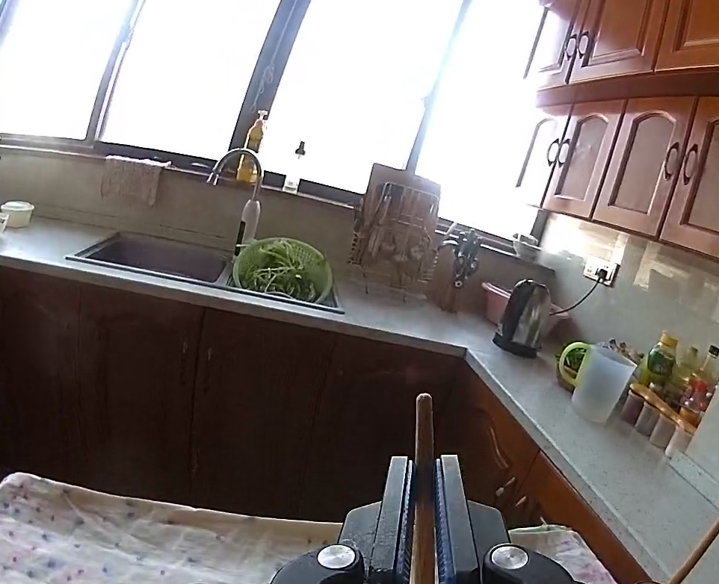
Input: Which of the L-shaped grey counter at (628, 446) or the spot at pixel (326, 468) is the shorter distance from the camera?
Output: The L-shaped grey counter at (628, 446).
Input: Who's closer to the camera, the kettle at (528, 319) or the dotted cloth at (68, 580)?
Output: The dotted cloth.
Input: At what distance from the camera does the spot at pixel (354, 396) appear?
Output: 1.25 meters.
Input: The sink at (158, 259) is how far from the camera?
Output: 1.38 meters.
